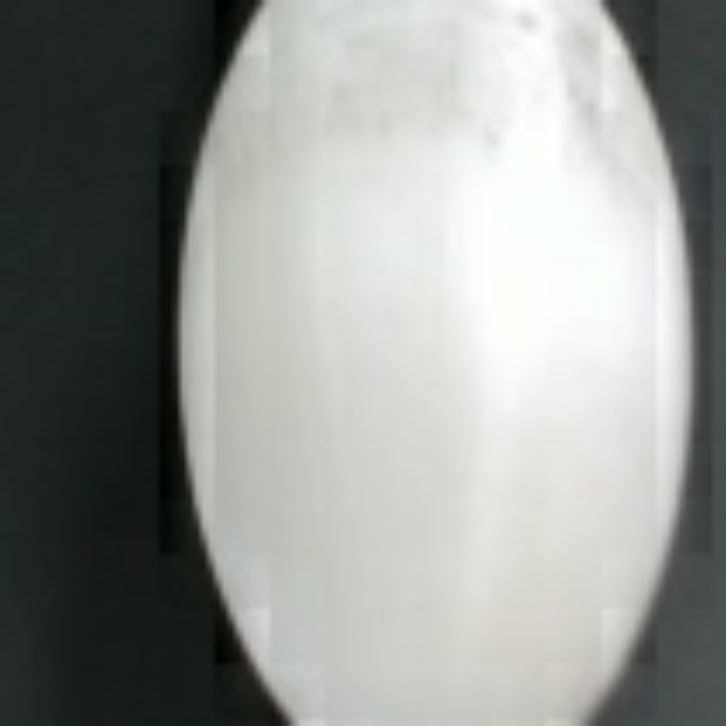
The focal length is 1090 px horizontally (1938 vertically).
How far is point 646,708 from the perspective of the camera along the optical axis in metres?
0.15

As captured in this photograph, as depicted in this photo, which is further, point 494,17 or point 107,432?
point 107,432

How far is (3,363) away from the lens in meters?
0.16

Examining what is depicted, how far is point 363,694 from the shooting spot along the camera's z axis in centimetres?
11.3

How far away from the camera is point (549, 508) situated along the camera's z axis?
0.355 feet

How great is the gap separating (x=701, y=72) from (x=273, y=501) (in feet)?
0.32

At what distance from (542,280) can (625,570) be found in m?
0.02

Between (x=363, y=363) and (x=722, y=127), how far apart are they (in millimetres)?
92

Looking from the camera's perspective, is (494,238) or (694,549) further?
(694,549)

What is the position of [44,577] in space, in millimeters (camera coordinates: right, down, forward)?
(-44, 17, 152)

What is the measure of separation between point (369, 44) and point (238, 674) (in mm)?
62

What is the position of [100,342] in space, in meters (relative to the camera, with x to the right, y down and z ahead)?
(-0.039, -0.002, 0.161)

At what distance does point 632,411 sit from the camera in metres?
0.11

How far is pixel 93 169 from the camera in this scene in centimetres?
16.7

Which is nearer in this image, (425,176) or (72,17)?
(425,176)

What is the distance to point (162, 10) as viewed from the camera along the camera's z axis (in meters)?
0.17

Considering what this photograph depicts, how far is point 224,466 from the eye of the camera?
0.380 ft

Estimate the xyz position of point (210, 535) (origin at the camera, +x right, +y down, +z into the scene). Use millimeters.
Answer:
(-17, 11, 121)

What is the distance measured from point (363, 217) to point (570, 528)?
27 millimetres

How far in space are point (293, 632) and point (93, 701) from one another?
0.05 m

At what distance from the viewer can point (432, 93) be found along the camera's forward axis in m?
0.11
